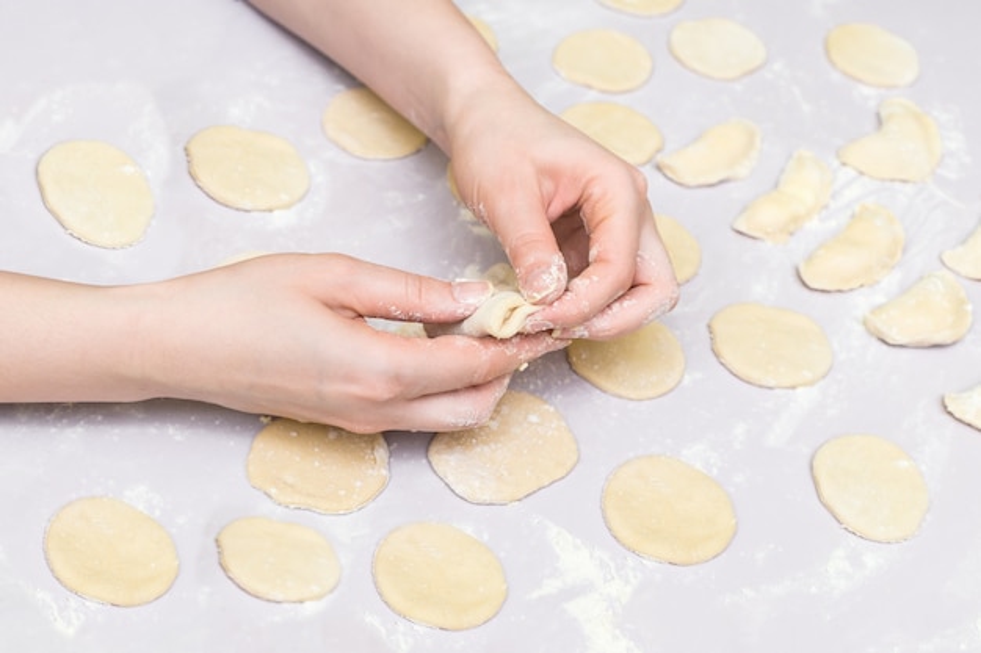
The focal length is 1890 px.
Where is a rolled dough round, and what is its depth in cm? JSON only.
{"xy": [506, 451], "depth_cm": 97.5}
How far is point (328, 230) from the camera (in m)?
1.063
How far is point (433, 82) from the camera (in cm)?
105.6
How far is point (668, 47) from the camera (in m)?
1.212
